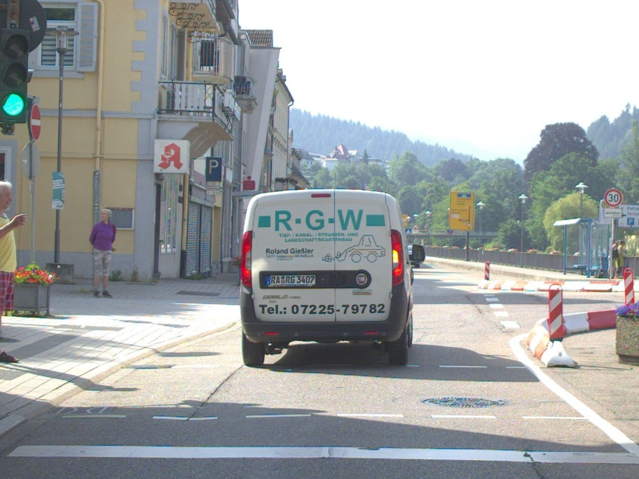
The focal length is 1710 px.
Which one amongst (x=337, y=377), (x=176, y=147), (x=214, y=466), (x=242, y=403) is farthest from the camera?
(x=176, y=147)

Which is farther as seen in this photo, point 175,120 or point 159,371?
point 175,120

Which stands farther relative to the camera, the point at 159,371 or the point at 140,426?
the point at 159,371

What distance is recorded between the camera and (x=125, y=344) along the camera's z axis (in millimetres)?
20475

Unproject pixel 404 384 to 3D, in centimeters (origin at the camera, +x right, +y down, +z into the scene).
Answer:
(79, 134, 1586)

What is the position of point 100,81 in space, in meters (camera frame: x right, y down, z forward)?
(-5.35, -3.84, 41.64)

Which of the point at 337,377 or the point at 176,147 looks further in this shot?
the point at 176,147

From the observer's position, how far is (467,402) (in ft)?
47.6

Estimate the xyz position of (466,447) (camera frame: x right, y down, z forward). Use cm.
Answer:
(98, 137, 1131)

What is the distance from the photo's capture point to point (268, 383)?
52.4 feet

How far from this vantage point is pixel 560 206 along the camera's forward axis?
1861 centimetres

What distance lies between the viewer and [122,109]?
41574 mm

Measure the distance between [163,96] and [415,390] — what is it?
27042mm

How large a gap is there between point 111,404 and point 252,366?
150 inches

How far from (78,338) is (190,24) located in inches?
993

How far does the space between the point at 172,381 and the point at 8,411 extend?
3.29m

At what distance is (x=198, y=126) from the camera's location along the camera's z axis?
4198 centimetres

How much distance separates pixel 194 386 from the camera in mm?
15602

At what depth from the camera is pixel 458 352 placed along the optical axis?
793 inches

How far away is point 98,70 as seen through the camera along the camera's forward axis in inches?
1640

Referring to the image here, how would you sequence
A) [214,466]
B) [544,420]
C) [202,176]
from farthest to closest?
[202,176], [544,420], [214,466]

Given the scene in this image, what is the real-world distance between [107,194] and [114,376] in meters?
25.3

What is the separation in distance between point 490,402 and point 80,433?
157 inches
